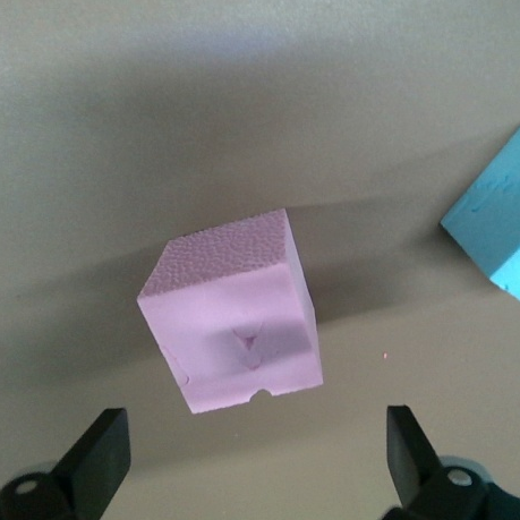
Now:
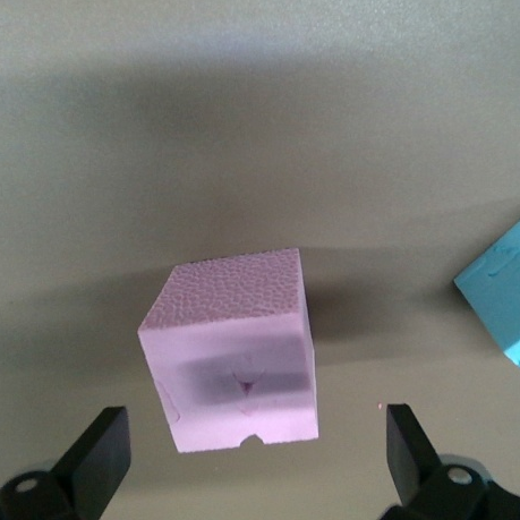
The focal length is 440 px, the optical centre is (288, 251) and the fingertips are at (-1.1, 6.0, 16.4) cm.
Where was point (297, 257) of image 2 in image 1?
[284, 216]
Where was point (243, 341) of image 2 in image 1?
[238, 297]
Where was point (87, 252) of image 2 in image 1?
[84, 238]
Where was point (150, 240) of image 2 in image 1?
[143, 220]
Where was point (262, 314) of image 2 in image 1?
[252, 268]
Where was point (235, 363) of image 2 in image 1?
[233, 319]
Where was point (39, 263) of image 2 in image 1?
[39, 254]
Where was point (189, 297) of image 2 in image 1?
[183, 264]
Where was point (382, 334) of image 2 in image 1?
[378, 285]
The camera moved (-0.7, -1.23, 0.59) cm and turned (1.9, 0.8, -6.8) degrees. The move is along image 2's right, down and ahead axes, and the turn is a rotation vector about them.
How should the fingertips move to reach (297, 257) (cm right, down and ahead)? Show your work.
Same point in image 1: (284, 216)
Lens distortion: small
Corrected for the turn = (284, 216) rotated by (-1.9, -0.8, 6.8) degrees = (281, 230)
Shift in y = 230 - 257 = -27 px
Pixels from centre = 230 - 251 = -21 px
Depth = (focal length · move down - pixels from centre · move ahead) / shift = (440 · (-1.23) - (-21) · 0.59) / (-27) = (-541.2 - (-12.39)) / (-27) = -528.81 / (-27) = 19.6 cm
Right of the camera = (x - centre x) · depth / focal length = (297 - 288) · 19.6 / 440 = 0.4 cm
Down from the camera = (y - centre y) · depth / focal length = (257 - 251) · 19.6 / 440 = 0.3 cm
Offset = (right, down, depth) - fingertips = (0.4, 0.3, 19.6) - (-1.1, 6.0, 16.4) = (1.5, -5.7, 3.2) cm
Between the fingers? no
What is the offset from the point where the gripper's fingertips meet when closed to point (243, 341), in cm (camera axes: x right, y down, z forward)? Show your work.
Same point in image 1: (238, 297)
Lens distortion: small
Corrected for the turn = (238, 297) rotated by (-1.9, -0.8, 6.8) degrees = (226, 305)
Shift in y = 305 - 341 = -36 px
Pixels from centre = 305 - 251 = 54 px
Depth = (focal length · move down - pixels from centre · move ahead) / shift = (440 · (-1.23) - 54 · 0.59) / (-36) = (-541.2 - 31.86) / (-36) = -573.06 / (-36) = 15.9 cm
Right of the camera = (x - centre x) · depth / focal length = (243 - 288) · 15.9 / 440 = -1.6 cm
Down from the camera = (y - centre y) · depth / focal length = (341 - 251) · 15.9 / 440 = 3.3 cm
Offset = (right, down, depth) - fingertips = (-1.6, 3.3, 15.9) - (-1.1, 6.0, 16.4) = (-0.5, -2.7, -0.5) cm
Between the fingers? no
